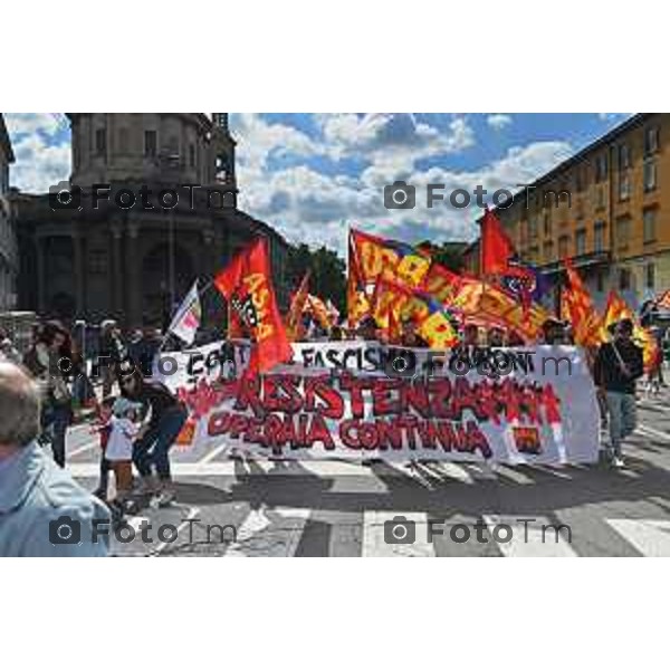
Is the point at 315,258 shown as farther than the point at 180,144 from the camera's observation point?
Yes

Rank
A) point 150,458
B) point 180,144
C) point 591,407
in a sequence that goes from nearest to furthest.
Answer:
point 180,144 → point 150,458 → point 591,407

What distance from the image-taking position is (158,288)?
8062 mm

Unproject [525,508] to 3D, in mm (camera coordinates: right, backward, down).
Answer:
(1470, -6453, 1341)

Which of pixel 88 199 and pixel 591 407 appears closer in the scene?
pixel 88 199

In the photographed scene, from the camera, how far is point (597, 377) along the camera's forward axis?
8.67 metres

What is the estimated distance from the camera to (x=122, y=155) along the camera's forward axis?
604 centimetres

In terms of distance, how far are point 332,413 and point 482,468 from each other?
156 cm

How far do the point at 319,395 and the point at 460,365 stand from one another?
1.39 m

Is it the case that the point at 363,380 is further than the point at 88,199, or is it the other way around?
the point at 363,380

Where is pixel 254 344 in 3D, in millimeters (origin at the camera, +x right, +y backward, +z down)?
(-721, -7445, 85)

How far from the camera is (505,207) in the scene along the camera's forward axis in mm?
6059

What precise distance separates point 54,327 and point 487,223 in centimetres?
372

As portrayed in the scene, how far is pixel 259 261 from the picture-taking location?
284 inches

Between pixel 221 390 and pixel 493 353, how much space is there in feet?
8.50

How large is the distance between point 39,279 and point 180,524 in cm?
262

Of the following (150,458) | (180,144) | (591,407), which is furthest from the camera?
(591,407)

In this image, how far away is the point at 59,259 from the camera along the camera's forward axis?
269 inches

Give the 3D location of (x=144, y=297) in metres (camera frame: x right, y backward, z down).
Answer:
(-1.90, -8.35, -0.37)

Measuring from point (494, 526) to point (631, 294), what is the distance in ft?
14.3

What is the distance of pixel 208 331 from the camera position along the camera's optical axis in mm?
7719

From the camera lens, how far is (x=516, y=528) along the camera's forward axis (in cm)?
585

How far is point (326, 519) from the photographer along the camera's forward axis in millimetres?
6117
